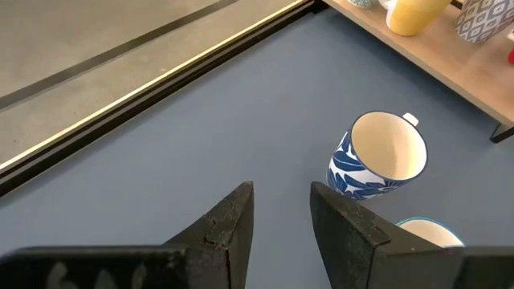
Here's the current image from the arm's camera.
Would moving the gripper 0.4 m in its pointing direction leave it still before the blue floral mug @ (377, 156)? Yes or no?

no

Do I correct left or right to get aligned with the blue floral mug @ (377, 156)? Reply in plain English.

Right, that's it.

